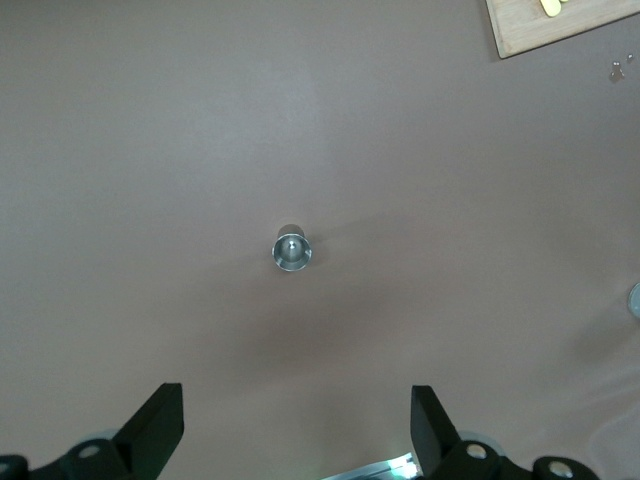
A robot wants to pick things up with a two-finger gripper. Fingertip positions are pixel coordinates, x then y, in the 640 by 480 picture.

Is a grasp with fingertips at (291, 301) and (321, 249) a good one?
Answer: No

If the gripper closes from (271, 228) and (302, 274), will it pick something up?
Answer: Yes

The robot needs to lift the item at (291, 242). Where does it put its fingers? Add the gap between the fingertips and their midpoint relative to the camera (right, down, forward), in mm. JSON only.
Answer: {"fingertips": [[266, 255], [317, 248]], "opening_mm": 68, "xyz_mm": [-42, 10, 510]}

